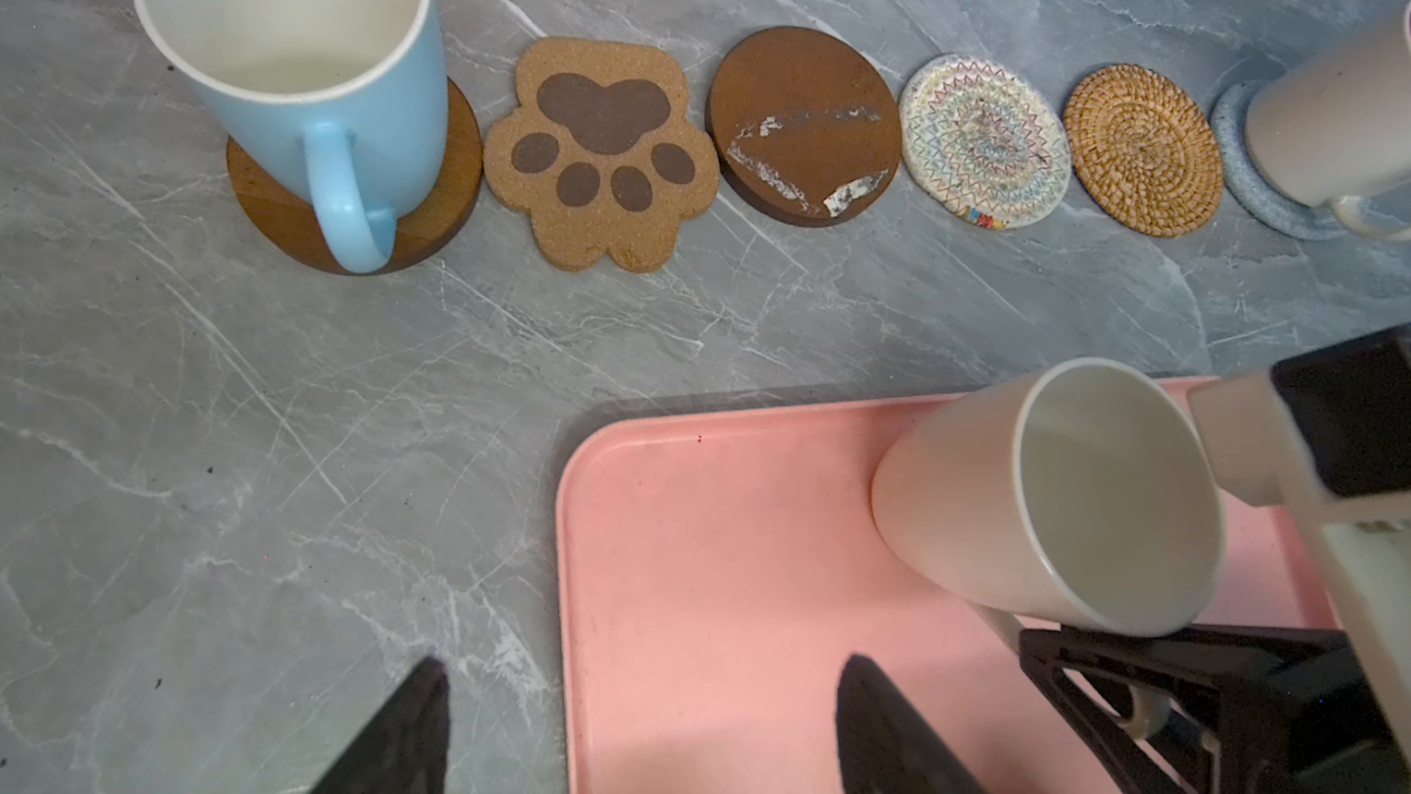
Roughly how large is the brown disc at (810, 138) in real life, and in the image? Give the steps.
Physical size ≈ 11.1 cm
Edges: (773, 28), (839, 222)
Size in the image = √((839 − 773)² + (222 − 28)²) = 205 px
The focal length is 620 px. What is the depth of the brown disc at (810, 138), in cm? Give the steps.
Depth = focal length × physical size ÷ size in the image = 620 × 11.1 ÷ 205 = 33.6 cm
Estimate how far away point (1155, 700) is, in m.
0.197
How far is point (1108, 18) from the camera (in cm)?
40.9
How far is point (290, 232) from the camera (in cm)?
27.5
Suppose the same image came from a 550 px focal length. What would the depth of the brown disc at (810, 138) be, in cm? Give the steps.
Depth = focal length × physical size ÷ size in the image = 550 × 11.1 ÷ 205 = 29.8 cm
